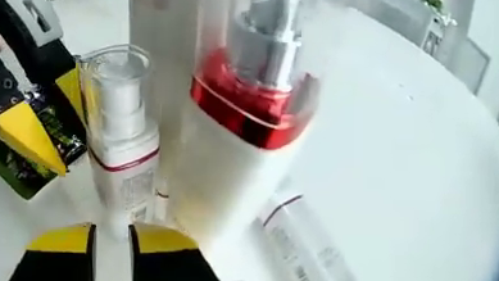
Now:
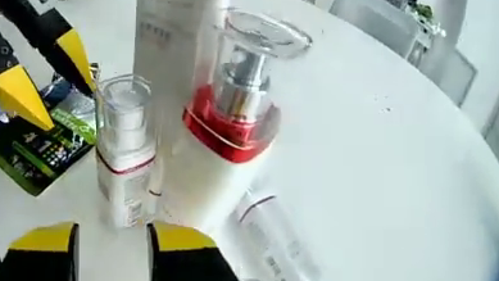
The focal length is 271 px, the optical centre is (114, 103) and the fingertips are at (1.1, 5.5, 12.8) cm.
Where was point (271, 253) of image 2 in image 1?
[301, 263]
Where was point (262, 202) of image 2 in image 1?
[288, 202]
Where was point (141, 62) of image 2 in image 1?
[137, 29]
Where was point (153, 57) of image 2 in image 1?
[149, 22]
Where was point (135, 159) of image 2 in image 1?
[133, 151]
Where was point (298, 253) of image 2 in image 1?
[331, 262]
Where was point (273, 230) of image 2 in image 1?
[301, 235]
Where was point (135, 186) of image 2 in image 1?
[137, 187]
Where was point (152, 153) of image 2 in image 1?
[154, 143]
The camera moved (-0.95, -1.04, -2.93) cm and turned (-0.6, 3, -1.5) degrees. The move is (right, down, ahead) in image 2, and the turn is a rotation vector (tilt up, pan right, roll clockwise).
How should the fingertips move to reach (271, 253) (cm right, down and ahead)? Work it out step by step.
Match in image 1: (301, 263)
Lens distortion: too large to triangulate
Depth ≈ 14.8 cm
Right of the camera ≈ 11.3 cm
Down from the camera ≈ 10.8 cm
Offset = (right, down, depth) − fingertips = (11.3, 10.8, 14.8) − (1.1, 5.5, 12.8) = (10.2, 5.3, 2.0) cm
Between the fingers? no
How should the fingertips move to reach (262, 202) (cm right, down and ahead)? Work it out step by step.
Match in image 1: (288, 202)
Lens distortion: too large to triangulate
Depth ≈ 17.6 cm
Right of the camera ≈ 11.4 cm
Down from the camera ≈ 7.6 cm
Offset = (right, down, depth) − fingertips = (11.4, 7.6, 17.6) − (1.1, 5.5, 12.8) = (10.3, 2.1, 4.8) cm
Between the fingers? no
